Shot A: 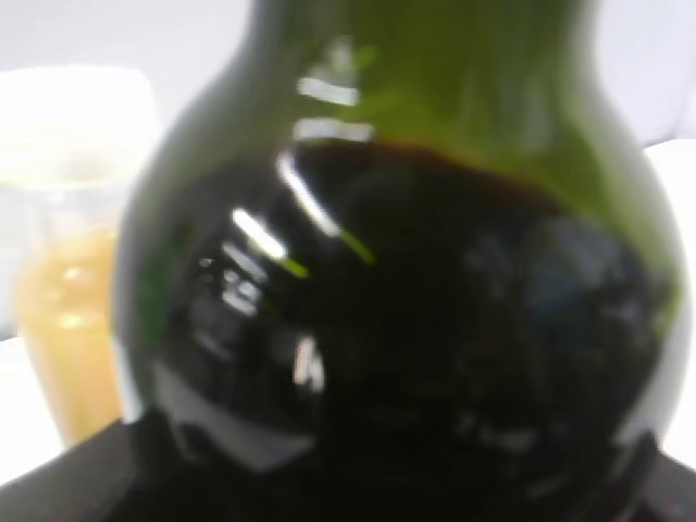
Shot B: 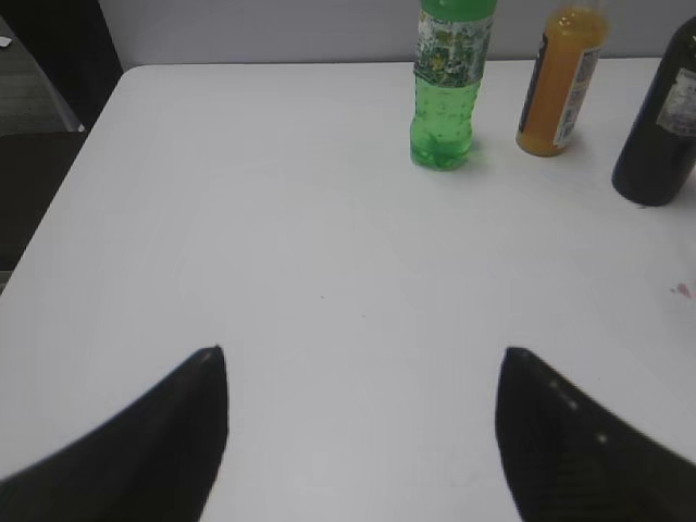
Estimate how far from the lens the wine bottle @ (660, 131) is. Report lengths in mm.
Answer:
389 millimeters from the camera.
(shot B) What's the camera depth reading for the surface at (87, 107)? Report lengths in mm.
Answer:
The surface at (87, 107) sits about 1295 millimeters away.
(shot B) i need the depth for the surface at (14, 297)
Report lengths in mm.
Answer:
The camera is 389 millimeters from the surface at (14, 297).
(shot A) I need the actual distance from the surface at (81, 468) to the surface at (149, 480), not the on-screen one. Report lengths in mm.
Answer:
Best guess: 9 millimeters.
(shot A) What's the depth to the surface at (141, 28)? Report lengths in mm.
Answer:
About 270 millimeters from the camera.
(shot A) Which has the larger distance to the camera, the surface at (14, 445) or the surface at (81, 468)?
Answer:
The surface at (14, 445) is further.
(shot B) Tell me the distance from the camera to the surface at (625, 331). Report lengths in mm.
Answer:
Depth: 364 millimeters.
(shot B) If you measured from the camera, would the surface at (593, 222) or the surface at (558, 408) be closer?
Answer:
It looks like the surface at (558, 408) is nearer.
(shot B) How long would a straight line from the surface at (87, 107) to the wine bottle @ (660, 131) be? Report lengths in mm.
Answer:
roughly 1272 millimeters
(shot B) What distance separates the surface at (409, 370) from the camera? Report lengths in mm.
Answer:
Roughly 345 millimeters from the viewpoint.
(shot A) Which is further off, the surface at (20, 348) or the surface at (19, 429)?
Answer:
It would be the surface at (20, 348).
